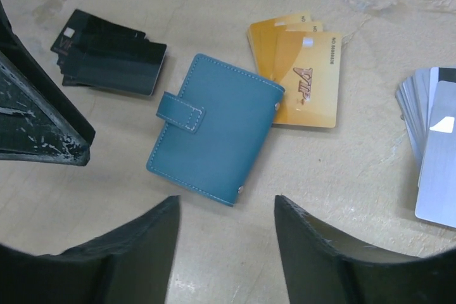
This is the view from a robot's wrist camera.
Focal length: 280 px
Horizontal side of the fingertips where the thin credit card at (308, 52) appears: right
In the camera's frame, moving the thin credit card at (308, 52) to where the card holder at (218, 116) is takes 76 mm to the left, 57 mm down and 16 mm back.
